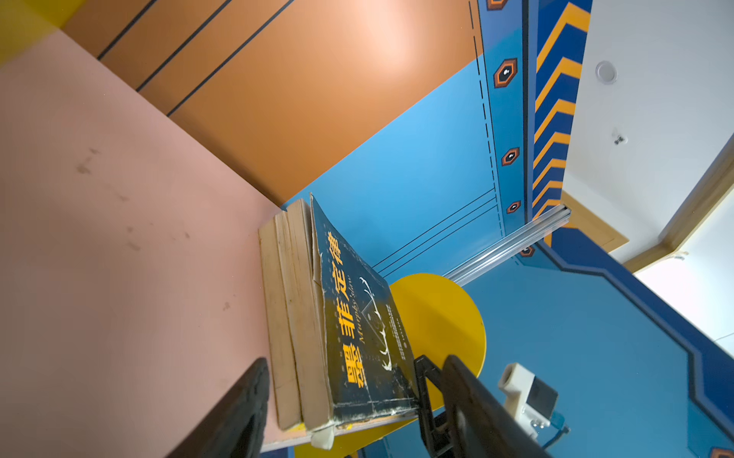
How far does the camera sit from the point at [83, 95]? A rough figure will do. 14 centimeters
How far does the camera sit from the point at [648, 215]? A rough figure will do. 187 centimeters
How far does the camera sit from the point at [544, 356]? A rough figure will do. 67 centimeters
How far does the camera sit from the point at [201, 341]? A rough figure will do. 12 centimeters
